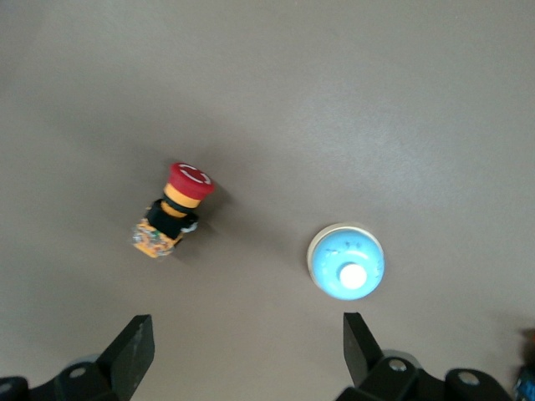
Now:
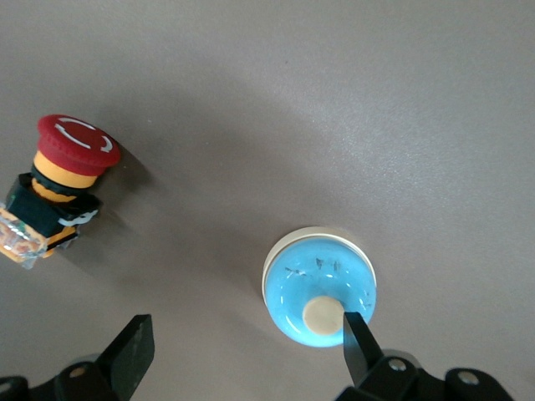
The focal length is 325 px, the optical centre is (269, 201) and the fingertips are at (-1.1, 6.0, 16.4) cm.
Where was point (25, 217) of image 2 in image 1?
[161, 227]
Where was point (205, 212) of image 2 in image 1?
[268, 219]
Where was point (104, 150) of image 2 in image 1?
[205, 183]
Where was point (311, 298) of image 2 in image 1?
[343, 266]
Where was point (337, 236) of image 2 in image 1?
[356, 228]
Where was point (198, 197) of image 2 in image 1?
[263, 210]
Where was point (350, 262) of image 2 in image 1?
[366, 243]
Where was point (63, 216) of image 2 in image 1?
[182, 226]
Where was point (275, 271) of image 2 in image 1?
[318, 253]
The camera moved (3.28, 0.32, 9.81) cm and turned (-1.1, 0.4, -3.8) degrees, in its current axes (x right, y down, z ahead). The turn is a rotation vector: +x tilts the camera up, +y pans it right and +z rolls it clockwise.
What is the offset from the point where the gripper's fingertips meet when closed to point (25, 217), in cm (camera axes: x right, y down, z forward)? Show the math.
In image 1: (161, 227)
Lens distortion: small
With the camera's turn undone = (161, 227) rotated by (1.1, -0.4, 3.8) degrees = (157, 213)
Parallax in x = 157 − 25 = 132 px
Pixels from centre = 157 − 269 = -112 px
Depth = (focal length × move right − pixels from centre × move ahead) ÷ parallax = (325 × 3.28 − (-112) × 9.81) ÷ 132 = (1066 − (-1098.72)) ÷ 132 = 2164.72 ÷ 132 = 16.4 cm
Right of the camera ≈ -12.5 cm
Down from the camera ≈ 0.8 cm
Offset = (right, down, depth) − fingertips = (-12.5, 0.8, 16.4) − (-1.1, 6.0, 16.4) = (-11.4, -5.2, 0.0) cm
Would closing now pinch that exact spot? no
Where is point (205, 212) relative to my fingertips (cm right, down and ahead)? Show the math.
In image 1: (268, 219)
Lens distortion: small
With the camera's turn undone = (268, 219) rotated by (1.1, -0.4, 3.8) degrees = (265, 213)
Parallax in x = 265 − 205 = 60 px
Pixels from centre = 265 − 269 = -4 px
Depth = (focal length × move right − pixels from centre × move ahead) ÷ parallax = (325 × 3.28 − (-4) × 9.81) ÷ 60 = (1066 − (-39.24)) ÷ 60 = 1105.24 ÷ 60 = 18.4 cm
Right of the camera = (x − centre x) × depth ÷ focal length = (205 − 269) × 18.4 ÷ 325 = -3.6 cm
Down from the camera = (y − centre y) × depth ÷ focal length = (212 − 201) × 18.4 ÷ 325 = 0.6 cm
Offset = (right, down, depth) − fingertips = (-3.6, 0.6, 18.4) − (-1.1, 6.0, 16.4) = (-2.5, -5.4, 2.0) cm
Would closing now pinch that exact spot? no
